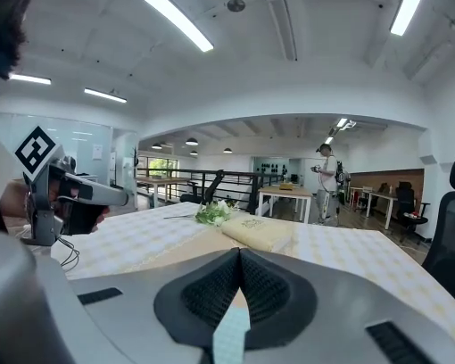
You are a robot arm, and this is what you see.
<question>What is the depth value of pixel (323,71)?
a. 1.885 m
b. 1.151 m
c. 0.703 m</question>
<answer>a</answer>
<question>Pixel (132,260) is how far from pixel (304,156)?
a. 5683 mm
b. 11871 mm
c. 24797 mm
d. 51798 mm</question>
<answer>a</answer>
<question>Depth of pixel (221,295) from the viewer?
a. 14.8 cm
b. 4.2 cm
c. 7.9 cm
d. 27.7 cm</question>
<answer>c</answer>
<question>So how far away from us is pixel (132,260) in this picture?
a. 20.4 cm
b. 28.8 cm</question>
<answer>b</answer>
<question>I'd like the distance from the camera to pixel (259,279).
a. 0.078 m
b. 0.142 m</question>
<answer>a</answer>
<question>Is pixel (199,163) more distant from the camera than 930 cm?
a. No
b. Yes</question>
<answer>a</answer>
